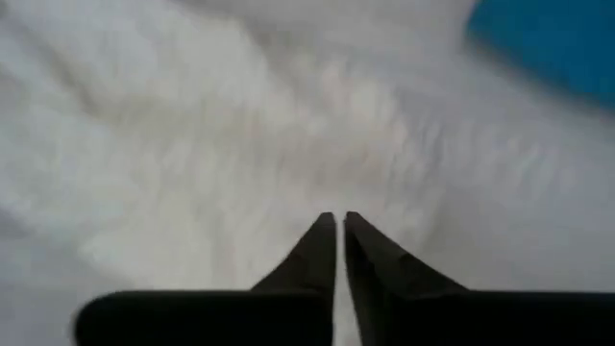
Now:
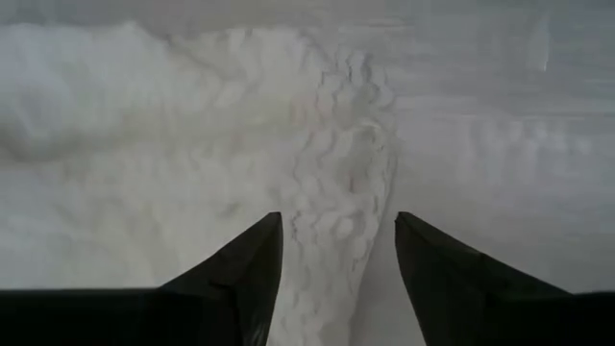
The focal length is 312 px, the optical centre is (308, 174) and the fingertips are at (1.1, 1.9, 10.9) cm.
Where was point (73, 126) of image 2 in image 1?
[151, 97]
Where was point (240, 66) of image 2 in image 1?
[330, 100]
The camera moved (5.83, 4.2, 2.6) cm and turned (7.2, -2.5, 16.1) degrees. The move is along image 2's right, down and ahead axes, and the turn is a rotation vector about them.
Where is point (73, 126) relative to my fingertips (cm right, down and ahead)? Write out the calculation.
Same point in image 1: (151, 97)
Lens distortion: small
Corrected for the turn = (151, 97) rotated by (-7.2, 2.5, -16.1) degrees = (160, 181)
Parallax in x = 160 − 73 = 87 px
Pixels from centre = 160 − 308 = -148 px
Depth = (focal length × move right − pixels from centre × move ahead) / parallax = (312 × 5.83 − (-148) × 2.6) / 87 = (1818.96 − (-384.8)) / 87 = 2203.76 / 87 = 25.3 cm
Right of the camera ≈ -19.3 cm
Down from the camera ≈ -3.9 cm
From the fingertips = (right, down, depth) − fingertips = (-19.3, -3.9, 25.3) − (1.1, 1.9, 10.9) = (-20.4, -5.8, 14.4) cm
Between the fingers? no
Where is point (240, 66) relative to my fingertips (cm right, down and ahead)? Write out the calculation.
Same point in image 1: (330, 100)
Lens distortion: small
Corrected for the turn = (330, 100) rotated by (-7.2, 2.5, -16.1) degrees = (327, 135)
Parallax in x = 327 − 240 = 87 px
Pixels from centre = 327 − 308 = 19 px
Depth = (focal length × move right − pixels from centre × move ahead) / parallax = (312 × 5.83 − 19 × 2.6) / 87 = (1818.96 − 49.4) / 87 = 1769.56 / 87 = 20.3 cm
Right of the camera = (x − centre x) × depth / focal length = (240 − 308) × 20.3 / 312 = -4.4 cm
Down from the camera = (y − centre y) × depth / focal length = (66 − 174) × 20.3 / 312 = -7.0 cm
From the fingertips = (right, down, depth) − fingertips = (-4.4, -7.0, 20.3) − (1.1, 1.9, 10.9) = (-5.5, -8.9, 9.4) cm
Between the fingers? no
